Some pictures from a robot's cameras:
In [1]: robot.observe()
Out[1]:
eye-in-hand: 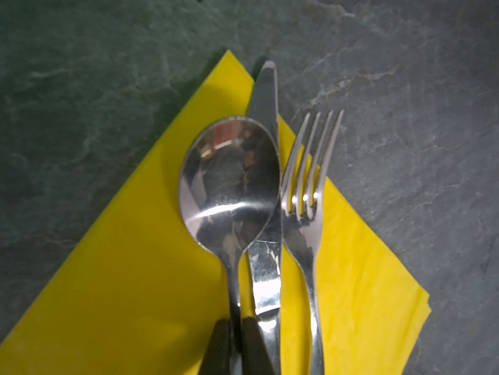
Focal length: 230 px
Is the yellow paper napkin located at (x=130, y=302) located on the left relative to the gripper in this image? Yep
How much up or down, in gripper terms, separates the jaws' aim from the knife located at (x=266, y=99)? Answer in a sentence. Offset is 0.081 m up.
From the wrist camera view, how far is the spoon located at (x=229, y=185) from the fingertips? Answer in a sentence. The gap is 0.059 m.
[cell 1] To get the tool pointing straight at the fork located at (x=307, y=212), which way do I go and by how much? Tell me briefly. 0.034 m right and 0.038 m up, roughly.
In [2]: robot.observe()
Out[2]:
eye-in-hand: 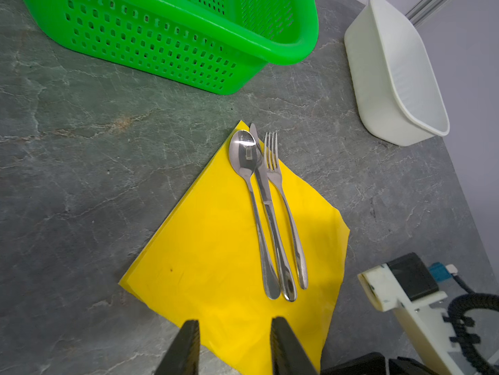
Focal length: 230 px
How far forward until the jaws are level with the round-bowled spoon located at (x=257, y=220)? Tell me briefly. Approx. 0.145 m.
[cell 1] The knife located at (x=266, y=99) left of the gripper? Nope
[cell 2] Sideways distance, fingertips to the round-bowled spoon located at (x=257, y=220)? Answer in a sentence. It comes to 0.031 m right.
